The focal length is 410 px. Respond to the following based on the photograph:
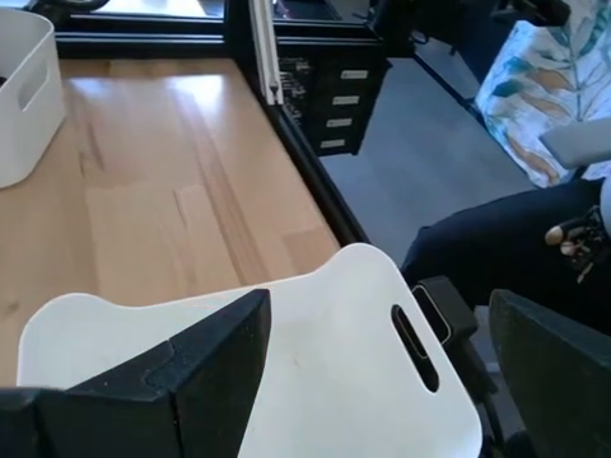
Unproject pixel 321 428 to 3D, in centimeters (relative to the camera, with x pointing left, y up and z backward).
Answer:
(-1.1, -13.0, -26.7)

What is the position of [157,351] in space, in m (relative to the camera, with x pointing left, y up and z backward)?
(0.025, -0.021, -0.072)

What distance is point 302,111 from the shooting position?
2.125ft

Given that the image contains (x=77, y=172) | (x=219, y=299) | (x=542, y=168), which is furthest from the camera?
(x=542, y=168)

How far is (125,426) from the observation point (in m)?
0.05

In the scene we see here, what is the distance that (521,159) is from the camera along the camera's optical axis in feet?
6.96

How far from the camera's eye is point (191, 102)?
18.63 inches

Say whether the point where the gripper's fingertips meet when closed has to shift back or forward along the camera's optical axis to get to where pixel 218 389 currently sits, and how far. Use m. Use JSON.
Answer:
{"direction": "back", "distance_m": 0.033}

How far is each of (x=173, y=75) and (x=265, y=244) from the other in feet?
0.88

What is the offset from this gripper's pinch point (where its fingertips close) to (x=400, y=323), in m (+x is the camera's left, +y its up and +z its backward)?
(-0.041, -0.040, -0.149)

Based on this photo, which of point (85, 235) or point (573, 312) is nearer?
point (85, 235)

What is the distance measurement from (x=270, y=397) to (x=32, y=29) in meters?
0.35

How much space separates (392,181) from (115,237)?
5.202 feet

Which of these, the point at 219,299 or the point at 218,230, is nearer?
the point at 219,299

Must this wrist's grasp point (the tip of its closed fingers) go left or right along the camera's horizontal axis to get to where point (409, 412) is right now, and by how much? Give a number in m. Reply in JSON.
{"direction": "right", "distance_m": 0.044}

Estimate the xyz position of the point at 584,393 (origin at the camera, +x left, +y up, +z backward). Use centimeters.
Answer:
(-4.8, -2.8, -6.6)

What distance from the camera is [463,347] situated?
0.884 ft

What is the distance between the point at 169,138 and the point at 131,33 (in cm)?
17.4

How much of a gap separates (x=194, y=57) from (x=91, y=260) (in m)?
0.32

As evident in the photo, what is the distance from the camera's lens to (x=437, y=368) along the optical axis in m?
0.23

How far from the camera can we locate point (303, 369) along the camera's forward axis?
0.955 ft

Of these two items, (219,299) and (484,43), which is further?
(484,43)

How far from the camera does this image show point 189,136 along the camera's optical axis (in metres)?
0.43

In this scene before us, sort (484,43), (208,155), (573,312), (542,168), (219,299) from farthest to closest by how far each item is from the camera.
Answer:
(484,43) > (542,168) > (573,312) > (208,155) > (219,299)

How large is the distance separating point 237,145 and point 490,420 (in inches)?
13.37

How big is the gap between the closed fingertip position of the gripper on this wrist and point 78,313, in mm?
170

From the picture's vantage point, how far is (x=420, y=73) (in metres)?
2.61
